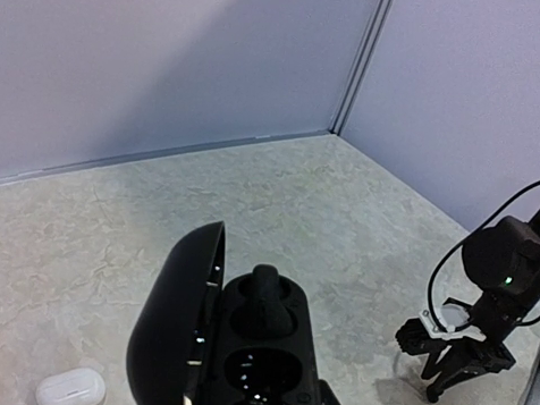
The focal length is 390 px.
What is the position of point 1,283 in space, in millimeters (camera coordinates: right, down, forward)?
(-308, 94, 365)

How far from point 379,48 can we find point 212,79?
0.504 metres

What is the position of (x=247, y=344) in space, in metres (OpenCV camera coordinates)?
(-0.005, 0.032, 0.083)

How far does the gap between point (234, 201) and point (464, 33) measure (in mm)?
663

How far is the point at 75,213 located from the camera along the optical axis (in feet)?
1.627

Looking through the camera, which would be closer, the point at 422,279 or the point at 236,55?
the point at 422,279

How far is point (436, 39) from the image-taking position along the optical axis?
2.711 ft

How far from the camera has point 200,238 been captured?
0.309 feet

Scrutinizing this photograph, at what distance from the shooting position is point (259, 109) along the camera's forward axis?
0.838m

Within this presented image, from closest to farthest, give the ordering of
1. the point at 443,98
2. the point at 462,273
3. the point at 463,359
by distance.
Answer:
the point at 463,359, the point at 462,273, the point at 443,98

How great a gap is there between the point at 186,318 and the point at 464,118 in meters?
0.916

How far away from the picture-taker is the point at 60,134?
55.2 centimetres

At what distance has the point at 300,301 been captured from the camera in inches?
3.88

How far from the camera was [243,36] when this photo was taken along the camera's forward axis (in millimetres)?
687

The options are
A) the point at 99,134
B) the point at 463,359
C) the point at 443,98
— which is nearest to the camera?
the point at 463,359

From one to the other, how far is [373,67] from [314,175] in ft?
1.322

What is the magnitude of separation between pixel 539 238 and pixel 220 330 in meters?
0.353

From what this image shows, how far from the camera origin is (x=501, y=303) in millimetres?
352

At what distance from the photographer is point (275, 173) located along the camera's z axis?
75.7cm

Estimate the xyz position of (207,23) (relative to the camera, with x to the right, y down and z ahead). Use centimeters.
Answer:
(-10.8, -31.1, 61.6)

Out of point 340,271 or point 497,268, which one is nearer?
point 497,268

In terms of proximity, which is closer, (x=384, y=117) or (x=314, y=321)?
(x=314, y=321)

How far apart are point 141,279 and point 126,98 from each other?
12.71 inches
